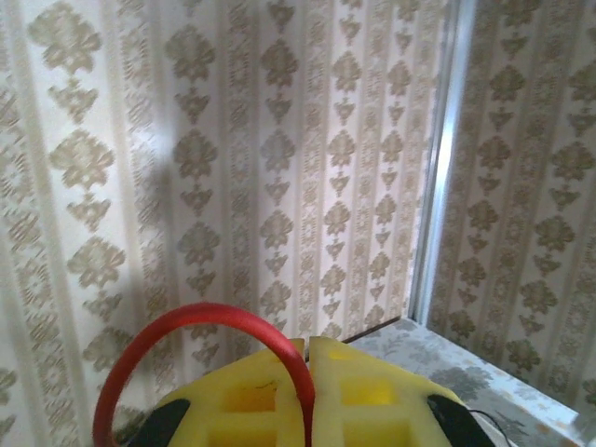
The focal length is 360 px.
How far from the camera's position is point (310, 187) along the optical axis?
2.163 ft

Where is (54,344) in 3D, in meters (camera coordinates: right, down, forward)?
(-0.325, 0.158, 0.472)

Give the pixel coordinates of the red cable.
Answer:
[200, 312]

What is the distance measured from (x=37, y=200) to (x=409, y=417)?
494 mm

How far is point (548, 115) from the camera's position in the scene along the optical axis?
0.66m

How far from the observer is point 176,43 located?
468 mm

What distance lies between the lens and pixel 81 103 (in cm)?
42.4

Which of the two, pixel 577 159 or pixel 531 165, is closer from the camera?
pixel 577 159

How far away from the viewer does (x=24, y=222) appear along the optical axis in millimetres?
420

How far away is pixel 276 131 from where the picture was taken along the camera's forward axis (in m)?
0.59

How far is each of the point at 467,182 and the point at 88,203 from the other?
731 millimetres

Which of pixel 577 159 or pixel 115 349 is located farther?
pixel 577 159

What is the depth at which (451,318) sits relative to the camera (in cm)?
89.2

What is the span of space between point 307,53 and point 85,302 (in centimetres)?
49.6

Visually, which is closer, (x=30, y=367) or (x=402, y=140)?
(x=30, y=367)

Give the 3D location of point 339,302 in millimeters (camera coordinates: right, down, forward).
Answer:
(83, 169, 788)

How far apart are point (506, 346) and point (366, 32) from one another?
2.330 feet

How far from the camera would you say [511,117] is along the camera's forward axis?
0.71m
